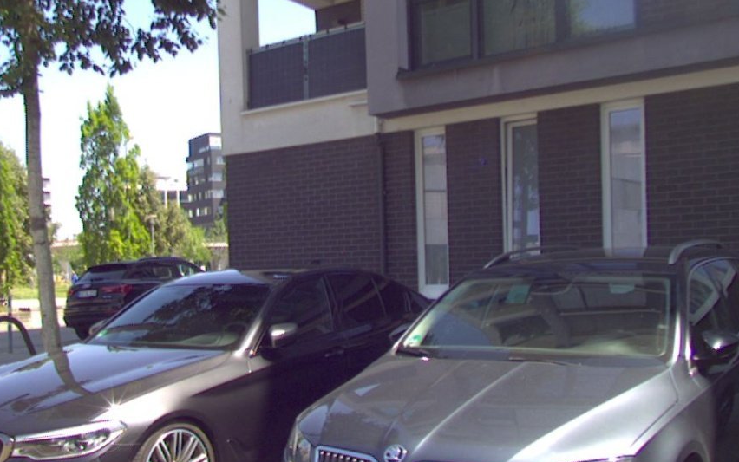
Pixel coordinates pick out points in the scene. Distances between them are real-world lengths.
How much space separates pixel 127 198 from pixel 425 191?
57.0 feet

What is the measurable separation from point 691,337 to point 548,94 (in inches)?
237

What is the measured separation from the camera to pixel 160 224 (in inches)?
1979

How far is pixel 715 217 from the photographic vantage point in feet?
31.8

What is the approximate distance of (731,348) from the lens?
4.06 meters

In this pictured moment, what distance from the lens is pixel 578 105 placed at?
34.5 feet

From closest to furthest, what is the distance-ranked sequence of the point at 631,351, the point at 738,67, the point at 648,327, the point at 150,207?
1. the point at 648,327
2. the point at 631,351
3. the point at 738,67
4. the point at 150,207

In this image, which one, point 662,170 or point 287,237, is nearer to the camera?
point 662,170

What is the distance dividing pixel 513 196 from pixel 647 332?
19.6 ft

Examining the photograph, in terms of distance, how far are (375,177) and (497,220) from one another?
1904 millimetres

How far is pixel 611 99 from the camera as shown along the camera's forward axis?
10256 millimetres

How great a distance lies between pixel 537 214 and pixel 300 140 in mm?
3694

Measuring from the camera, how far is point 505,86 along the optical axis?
10.4m

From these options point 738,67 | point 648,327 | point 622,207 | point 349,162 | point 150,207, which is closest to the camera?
point 648,327

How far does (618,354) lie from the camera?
6.11 metres

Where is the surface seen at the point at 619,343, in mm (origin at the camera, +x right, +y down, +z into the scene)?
(1706, 761, 6165)

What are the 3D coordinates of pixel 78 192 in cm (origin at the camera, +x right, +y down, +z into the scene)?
(-936, -120, 2708)

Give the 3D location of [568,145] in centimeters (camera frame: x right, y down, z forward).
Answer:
(231, -97, 1061)

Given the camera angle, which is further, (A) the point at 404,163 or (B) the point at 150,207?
(B) the point at 150,207

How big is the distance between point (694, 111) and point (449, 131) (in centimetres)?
292

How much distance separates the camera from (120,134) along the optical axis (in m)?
27.2

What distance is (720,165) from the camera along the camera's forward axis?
9.69 metres

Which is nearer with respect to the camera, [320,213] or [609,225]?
[609,225]
